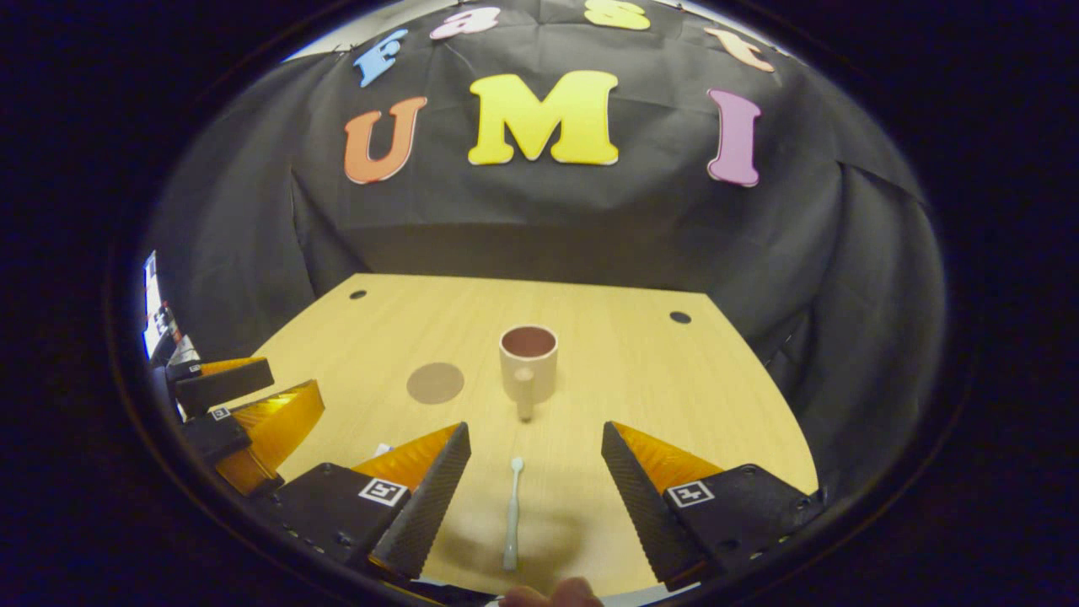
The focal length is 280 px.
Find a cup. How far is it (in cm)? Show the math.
Position in the image: (527, 360)
Edges: (501, 373), (555, 373)
Size in pixels = 555 − 501 = 54 px
True size ≈ 6.6 cm
Distance from the camera = focal length × true size ÷ size in pixels = 280 × 6.6 ÷ 54 = 34.2 cm
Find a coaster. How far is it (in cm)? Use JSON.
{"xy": [436, 382], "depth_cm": 40.2}
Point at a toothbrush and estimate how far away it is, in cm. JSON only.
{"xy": [512, 512], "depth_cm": 22.7}
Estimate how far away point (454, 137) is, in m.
0.497
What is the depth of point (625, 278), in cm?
66.1
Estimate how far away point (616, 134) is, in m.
0.444
